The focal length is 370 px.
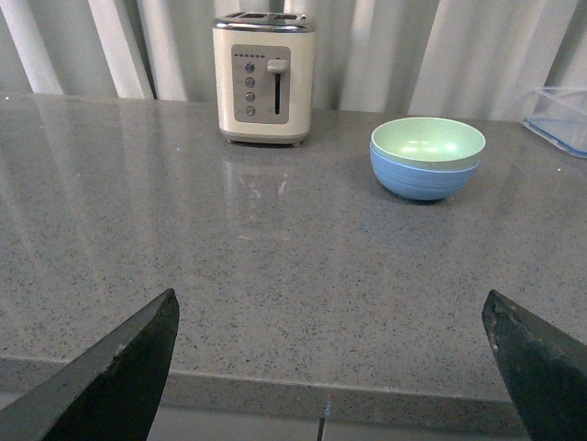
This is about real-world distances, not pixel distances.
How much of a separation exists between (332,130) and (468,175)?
0.332 m

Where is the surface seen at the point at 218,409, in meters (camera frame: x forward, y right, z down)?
(0.257, -0.053, 0.129)

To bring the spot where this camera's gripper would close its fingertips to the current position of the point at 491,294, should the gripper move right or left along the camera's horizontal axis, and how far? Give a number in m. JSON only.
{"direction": "right", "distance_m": 0.044}

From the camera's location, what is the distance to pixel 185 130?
667 mm

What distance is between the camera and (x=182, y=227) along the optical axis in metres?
0.394

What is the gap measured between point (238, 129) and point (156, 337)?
51.5cm

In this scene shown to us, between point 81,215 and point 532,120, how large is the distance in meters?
0.844

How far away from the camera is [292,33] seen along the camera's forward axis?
49.1 centimetres

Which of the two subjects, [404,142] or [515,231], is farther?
[404,142]

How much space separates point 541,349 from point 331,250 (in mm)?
288

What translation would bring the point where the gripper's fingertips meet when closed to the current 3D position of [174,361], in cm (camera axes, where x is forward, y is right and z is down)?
(15.1, -9.1, 7.2)

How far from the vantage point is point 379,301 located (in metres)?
0.306

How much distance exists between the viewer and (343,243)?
37.6cm

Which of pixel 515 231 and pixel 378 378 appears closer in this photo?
pixel 378 378

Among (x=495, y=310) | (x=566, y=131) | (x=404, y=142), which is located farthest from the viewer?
(x=566, y=131)

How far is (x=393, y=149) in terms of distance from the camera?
49.8 cm

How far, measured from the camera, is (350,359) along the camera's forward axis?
257 millimetres

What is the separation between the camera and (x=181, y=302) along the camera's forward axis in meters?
0.299

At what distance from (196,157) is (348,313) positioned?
372mm

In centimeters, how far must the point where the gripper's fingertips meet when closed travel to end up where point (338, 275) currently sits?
23.5

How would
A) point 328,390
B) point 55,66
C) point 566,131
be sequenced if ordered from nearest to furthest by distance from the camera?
point 328,390 → point 566,131 → point 55,66

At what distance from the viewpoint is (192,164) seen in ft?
1.758

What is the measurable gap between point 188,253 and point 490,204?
0.369 metres

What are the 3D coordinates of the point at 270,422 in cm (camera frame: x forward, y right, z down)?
(25.6, -1.6, 13.8)

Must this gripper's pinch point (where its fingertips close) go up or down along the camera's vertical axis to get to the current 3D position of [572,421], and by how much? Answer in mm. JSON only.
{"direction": "down", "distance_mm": 18}

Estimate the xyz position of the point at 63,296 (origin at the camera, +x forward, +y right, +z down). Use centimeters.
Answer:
(30.1, -19.1, 5.8)

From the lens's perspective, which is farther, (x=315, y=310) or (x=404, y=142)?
(x=404, y=142)
